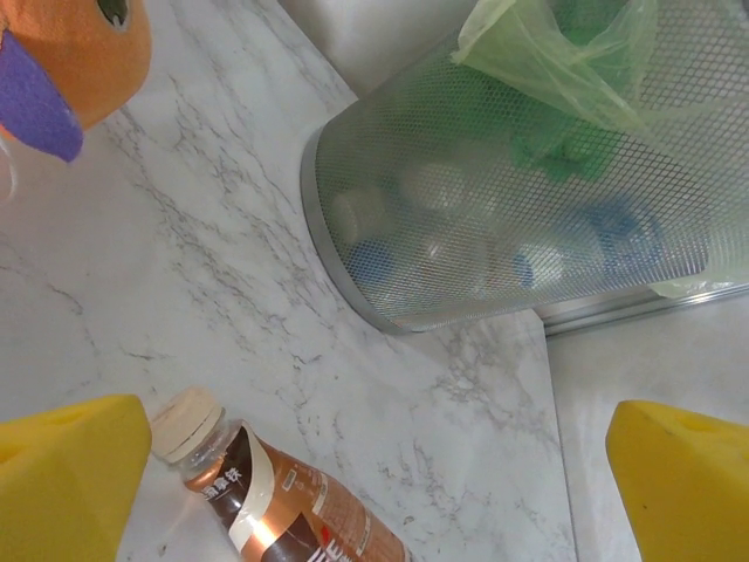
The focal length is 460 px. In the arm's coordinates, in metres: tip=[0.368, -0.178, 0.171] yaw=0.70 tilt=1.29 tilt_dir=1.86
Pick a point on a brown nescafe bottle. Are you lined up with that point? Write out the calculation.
Brown nescafe bottle: pixel (284, 512)
Going straight down, the gripper lands at: (43, 481)
Gap right in the image: about 0.086 m
Gap up in the image: about -0.005 m
Image right, in the arm's axes = (cos(yaw), sin(yaw)) = (cos(0.70), sin(0.70)) = (0.765, 0.644)
Image up, in the arm's axes = (-sin(yaw), cos(yaw)) = (-0.644, 0.765)
Move = gap right * image right + gap up * image up = 0.086 * (0.765, 0.644) + (-0.005) * (-0.644, 0.765) = (0.069, 0.052) m
New position = tip + move = (0.368, -0.178) + (0.069, 0.052) = (0.437, -0.126) m
Distance to move = sqrt(0.069^2 + 0.052^2) = 0.086 m
Lined up (within 0.02 m)? 0.086 >= 0.02, so no
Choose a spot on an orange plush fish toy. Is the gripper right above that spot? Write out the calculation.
Orange plush fish toy: pixel (74, 55)
Going straight down, the gripper lands at: (43, 481)
Gap right in the image: about -0.066 m (as if seen from straight overhead; perspective puts the point's pixel right of the landing spot)
Gap up in the image: about 0.120 m
Image right, in the arm's axes = (cos(yaw), sin(yaw)) = (cos(0.70), sin(0.70)) = (0.765, 0.644)
Image up, in the arm's axes = (-sin(yaw), cos(yaw)) = (-0.644, 0.765)
Move = gap right * image right + gap up * image up = -0.066 * (0.765, 0.644) + 0.120 * (-0.644, 0.765) = (-0.128, 0.049) m
New position = tip + move = (0.368, -0.178) + (-0.128, 0.049) = (0.240, -0.129) m
Distance to move = sqrt((-0.128)^2 + 0.049^2) = 0.137 m
Lined up (within 0.02 m)? 0.137 >= 0.02, so no
